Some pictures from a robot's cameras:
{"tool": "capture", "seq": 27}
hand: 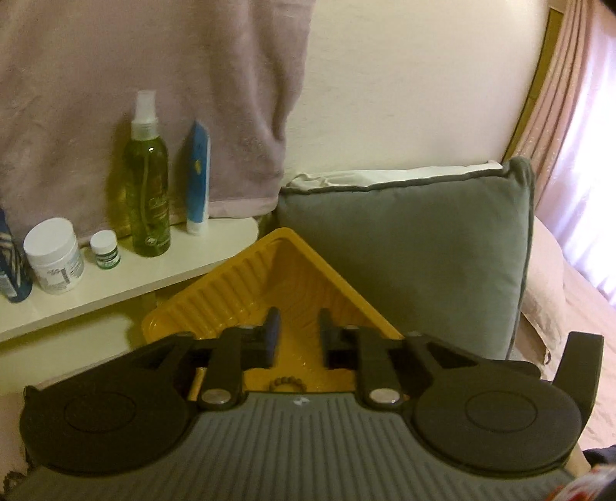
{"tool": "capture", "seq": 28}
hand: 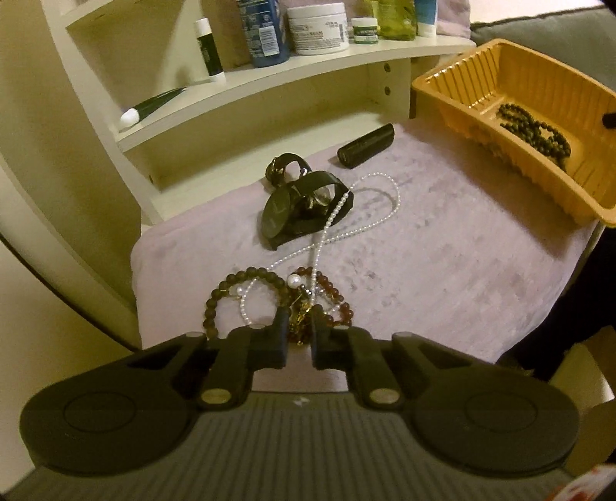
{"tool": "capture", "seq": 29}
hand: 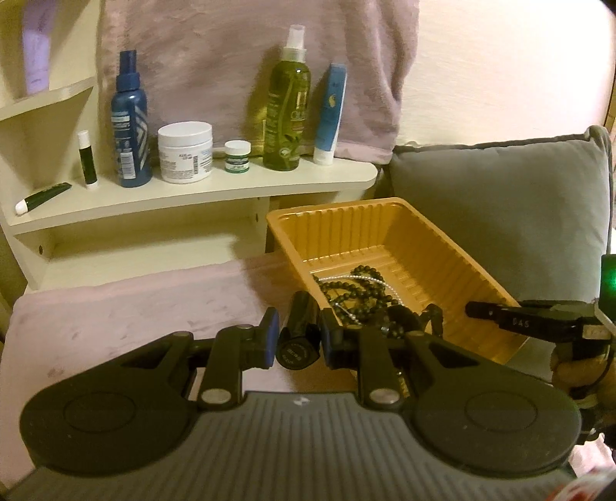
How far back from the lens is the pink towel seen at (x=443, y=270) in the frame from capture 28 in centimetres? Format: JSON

{"value_cm": 18.0}

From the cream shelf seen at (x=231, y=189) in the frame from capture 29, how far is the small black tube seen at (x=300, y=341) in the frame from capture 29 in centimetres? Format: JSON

{"value_cm": 21.7}

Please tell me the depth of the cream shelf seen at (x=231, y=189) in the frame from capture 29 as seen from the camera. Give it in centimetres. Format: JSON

{"value_cm": 29.5}

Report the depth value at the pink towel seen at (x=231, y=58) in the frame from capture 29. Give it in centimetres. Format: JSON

{"value_cm": 27.3}

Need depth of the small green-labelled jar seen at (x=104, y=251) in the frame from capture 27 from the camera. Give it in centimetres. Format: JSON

{"value_cm": 25.2}

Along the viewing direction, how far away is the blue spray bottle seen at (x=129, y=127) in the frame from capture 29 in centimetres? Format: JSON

{"value_cm": 23.6}

